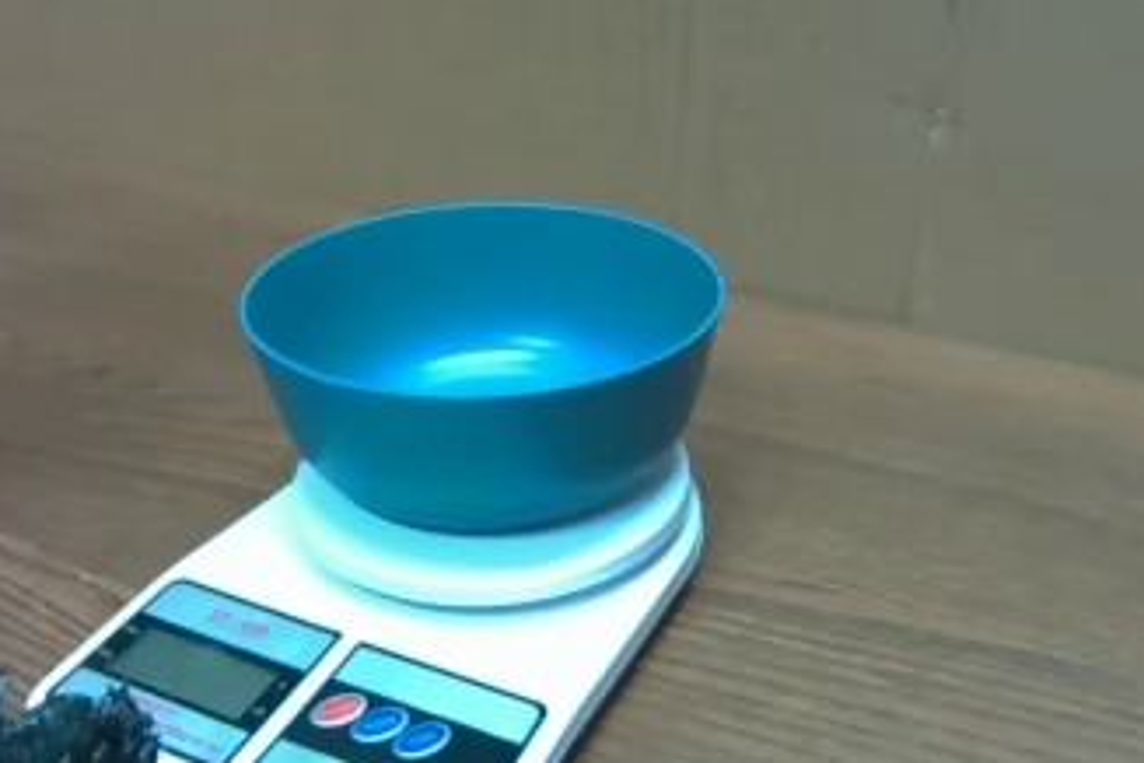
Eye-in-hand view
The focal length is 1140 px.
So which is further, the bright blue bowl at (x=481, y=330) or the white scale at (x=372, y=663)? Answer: the bright blue bowl
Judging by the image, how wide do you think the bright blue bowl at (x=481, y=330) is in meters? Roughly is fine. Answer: 0.14 m
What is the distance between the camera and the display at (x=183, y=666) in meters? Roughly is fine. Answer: 0.34 m
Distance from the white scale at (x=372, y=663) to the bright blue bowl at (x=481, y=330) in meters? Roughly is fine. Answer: 0.17 m
